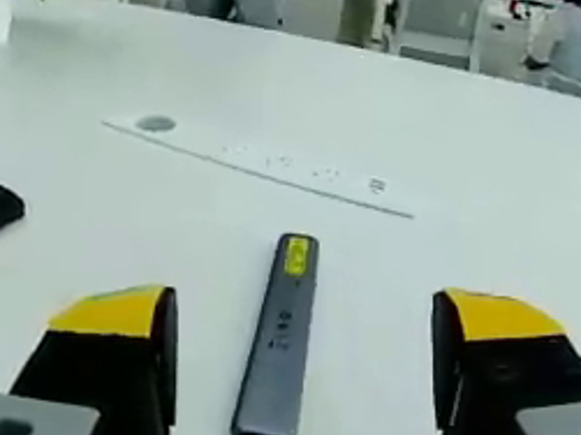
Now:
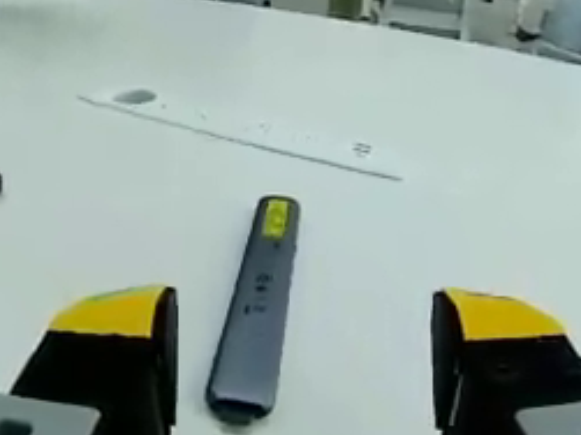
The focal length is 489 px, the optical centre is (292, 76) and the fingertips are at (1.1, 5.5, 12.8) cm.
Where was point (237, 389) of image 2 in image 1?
[260, 423]
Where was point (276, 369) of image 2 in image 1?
[297, 403]
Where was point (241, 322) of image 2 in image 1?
[265, 358]
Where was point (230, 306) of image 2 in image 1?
[253, 342]
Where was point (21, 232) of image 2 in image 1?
[43, 258]
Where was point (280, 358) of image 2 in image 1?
[301, 393]
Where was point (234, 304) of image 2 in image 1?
[258, 340]
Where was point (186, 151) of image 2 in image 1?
[206, 183]
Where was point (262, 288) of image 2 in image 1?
[284, 325]
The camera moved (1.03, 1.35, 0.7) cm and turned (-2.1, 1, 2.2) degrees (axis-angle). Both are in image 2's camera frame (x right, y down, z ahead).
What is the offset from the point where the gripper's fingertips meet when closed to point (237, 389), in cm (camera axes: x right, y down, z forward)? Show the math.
Same point in image 1: (260, 423)
Lens distortion: too large to triangulate
Estimated depth: about 14.6 cm
Right of the camera: about -2.0 cm
Down from the camera: about 11.1 cm
From the fingertips = (right, down, depth) - fingertips = (-2.0, 11.1, 14.6) - (1.1, 5.5, 12.8) = (-3.1, 5.6, 1.8) cm
Between the fingers? no
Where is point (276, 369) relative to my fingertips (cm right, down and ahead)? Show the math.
Same point in image 1: (297, 403)
Lens distortion: too large to triangulate
Estimated depth: about 15.9 cm
Right of the camera: about -0.6 cm
Down from the camera: about 10.9 cm
From the fingertips = (right, down, depth) - fingertips = (-0.6, 10.9, 15.9) - (1.1, 5.5, 12.8) = (-1.7, 5.4, 3.1) cm
Between the fingers? no
